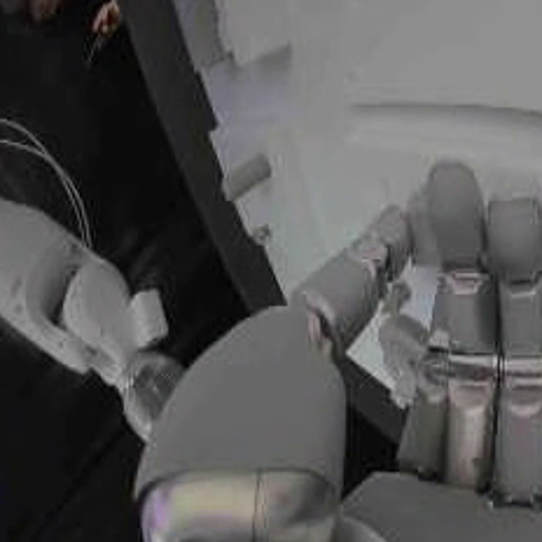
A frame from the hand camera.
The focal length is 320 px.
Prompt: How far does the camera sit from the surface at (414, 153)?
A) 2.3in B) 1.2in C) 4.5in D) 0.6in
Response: C

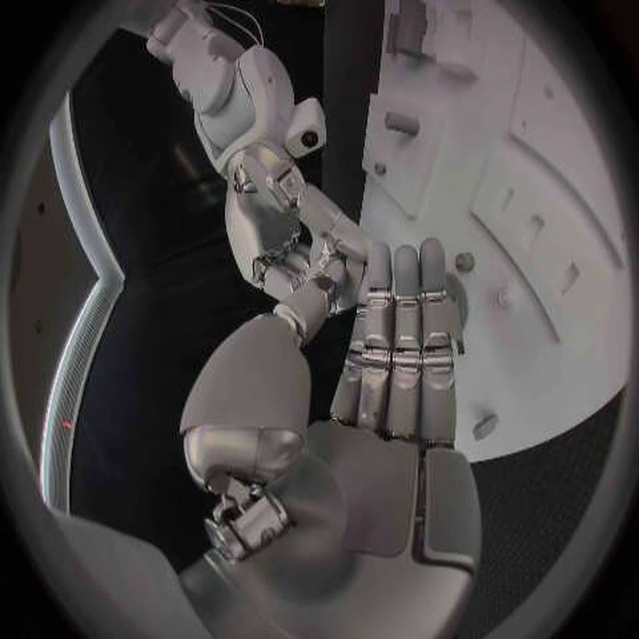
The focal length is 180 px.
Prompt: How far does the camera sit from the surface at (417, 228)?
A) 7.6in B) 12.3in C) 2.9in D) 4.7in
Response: A

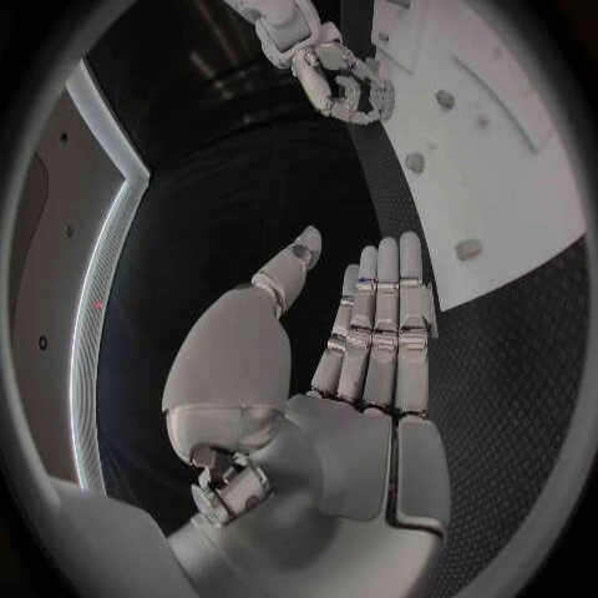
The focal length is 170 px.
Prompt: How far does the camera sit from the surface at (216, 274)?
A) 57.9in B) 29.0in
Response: B

